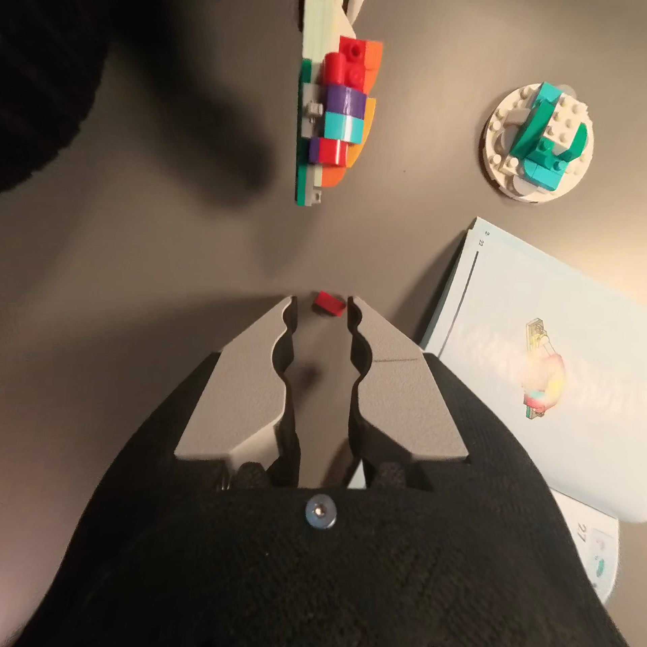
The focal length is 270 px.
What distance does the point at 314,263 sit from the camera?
0.156 metres

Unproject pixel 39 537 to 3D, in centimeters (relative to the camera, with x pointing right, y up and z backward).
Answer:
(-16.3, -12.3, -15.6)

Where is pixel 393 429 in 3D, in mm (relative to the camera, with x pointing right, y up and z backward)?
(18, -27, -69)

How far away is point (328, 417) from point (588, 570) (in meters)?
0.181

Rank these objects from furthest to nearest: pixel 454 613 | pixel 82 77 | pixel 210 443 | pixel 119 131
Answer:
pixel 119 131, pixel 82 77, pixel 210 443, pixel 454 613

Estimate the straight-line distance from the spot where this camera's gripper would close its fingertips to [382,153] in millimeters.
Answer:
90

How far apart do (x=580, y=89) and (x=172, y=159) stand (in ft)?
0.777

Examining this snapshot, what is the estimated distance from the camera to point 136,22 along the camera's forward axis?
0.470 ft

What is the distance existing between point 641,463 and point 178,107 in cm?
32.8

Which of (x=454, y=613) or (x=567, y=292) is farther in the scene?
(x=567, y=292)

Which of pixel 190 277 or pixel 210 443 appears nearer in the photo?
pixel 210 443

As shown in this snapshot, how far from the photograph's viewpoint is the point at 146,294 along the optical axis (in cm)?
15.2

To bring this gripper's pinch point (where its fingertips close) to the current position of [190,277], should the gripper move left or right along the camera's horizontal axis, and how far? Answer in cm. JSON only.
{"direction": "left", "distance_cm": 7.4}

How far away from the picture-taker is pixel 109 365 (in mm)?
153

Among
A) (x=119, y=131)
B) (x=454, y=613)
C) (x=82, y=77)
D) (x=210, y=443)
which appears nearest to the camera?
(x=454, y=613)

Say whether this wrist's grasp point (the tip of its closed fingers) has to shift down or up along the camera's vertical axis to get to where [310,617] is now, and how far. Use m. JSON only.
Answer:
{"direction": "down", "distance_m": 0.056}

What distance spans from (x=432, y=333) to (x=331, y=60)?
121 millimetres

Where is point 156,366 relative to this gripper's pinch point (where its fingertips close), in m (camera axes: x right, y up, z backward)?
(-0.095, -0.038, -0.001)

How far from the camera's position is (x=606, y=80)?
6.22 inches

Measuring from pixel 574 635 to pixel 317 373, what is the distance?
12.9cm

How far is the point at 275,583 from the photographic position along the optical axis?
0.137ft

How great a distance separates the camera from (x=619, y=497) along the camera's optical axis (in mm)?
158

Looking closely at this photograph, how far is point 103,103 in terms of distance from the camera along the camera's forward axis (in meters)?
0.145

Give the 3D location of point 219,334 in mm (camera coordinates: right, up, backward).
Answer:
(-59, -6, -155)

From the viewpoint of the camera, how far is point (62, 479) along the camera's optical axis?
6.10 inches

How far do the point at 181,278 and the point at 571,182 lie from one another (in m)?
0.230

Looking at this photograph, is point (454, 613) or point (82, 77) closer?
point (454, 613)
